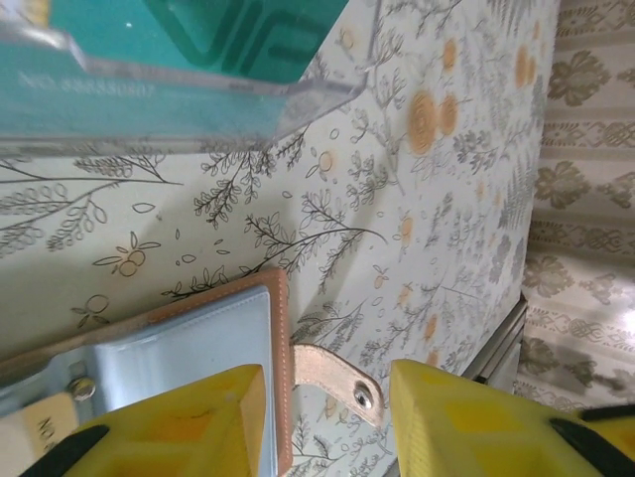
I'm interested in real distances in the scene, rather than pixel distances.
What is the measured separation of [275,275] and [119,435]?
9.8cm

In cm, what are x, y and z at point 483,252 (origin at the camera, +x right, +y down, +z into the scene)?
(16.5, 1.4, 39.2)

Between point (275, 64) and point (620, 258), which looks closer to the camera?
point (275, 64)

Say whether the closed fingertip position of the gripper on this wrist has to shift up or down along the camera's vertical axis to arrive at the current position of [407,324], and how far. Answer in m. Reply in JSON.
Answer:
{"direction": "down", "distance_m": 0.027}

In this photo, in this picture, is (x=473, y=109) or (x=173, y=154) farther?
(x=473, y=109)

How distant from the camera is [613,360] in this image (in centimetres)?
55.8

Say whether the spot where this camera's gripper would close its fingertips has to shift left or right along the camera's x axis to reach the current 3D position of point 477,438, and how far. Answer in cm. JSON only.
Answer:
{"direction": "right", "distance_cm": 2.2}

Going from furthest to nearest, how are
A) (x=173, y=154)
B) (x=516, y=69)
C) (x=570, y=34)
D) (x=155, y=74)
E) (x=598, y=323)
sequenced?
(x=598, y=323), (x=570, y=34), (x=516, y=69), (x=173, y=154), (x=155, y=74)

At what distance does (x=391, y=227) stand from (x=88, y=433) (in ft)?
0.64

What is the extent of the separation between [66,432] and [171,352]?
3.2 centimetres

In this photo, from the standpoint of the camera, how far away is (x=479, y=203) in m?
0.35

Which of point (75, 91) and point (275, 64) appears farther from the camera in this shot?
point (275, 64)

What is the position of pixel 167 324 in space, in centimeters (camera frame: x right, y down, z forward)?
(-4.8, 2.6, 11.9)

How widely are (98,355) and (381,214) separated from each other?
0.16 m

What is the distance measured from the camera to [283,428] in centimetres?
17.6

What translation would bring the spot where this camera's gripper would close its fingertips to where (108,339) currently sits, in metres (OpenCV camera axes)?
(-0.063, -0.006, 0.017)

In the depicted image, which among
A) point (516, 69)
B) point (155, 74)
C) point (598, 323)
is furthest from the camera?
point (598, 323)

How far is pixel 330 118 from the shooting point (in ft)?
0.57

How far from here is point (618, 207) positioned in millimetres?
513

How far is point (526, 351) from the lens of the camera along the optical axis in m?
0.64

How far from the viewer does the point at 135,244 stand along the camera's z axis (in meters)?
0.12

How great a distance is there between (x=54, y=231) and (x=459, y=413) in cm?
10.5

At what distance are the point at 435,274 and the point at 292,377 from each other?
164 mm

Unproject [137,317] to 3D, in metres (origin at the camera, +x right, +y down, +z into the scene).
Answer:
(-0.058, 0.025, 0.121)

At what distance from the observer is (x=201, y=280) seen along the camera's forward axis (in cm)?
13.7

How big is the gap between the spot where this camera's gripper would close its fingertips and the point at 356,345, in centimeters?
13.8

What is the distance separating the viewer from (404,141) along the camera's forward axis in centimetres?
23.0
